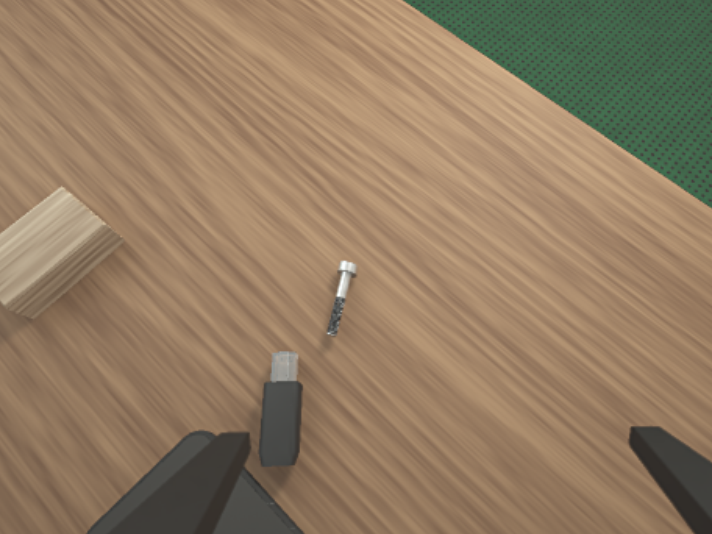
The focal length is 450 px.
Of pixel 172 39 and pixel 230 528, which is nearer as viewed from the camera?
pixel 230 528

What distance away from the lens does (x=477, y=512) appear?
0.21 metres

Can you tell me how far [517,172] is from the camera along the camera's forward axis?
280mm

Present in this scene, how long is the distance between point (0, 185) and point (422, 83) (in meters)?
0.27

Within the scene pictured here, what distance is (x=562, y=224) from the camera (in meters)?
0.26

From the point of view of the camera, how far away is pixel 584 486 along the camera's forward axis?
0.21 m

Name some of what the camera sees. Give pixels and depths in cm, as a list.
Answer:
- bolt [341,295]: 24.7 cm
- plug [281,412]: 22.0 cm
- block [42,253]: 25.4 cm

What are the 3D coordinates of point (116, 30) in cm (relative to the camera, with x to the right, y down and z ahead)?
(-16.8, -16.8, 34.3)

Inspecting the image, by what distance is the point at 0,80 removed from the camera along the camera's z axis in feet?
1.08

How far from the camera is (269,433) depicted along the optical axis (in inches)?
8.55

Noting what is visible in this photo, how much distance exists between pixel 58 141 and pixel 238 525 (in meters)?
0.26

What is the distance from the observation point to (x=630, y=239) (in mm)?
257

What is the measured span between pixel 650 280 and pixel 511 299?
0.277 ft

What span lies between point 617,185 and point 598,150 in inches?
1.08

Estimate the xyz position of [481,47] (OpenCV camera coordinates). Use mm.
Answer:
(418, -720, 1449)

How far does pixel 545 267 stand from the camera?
0.834ft
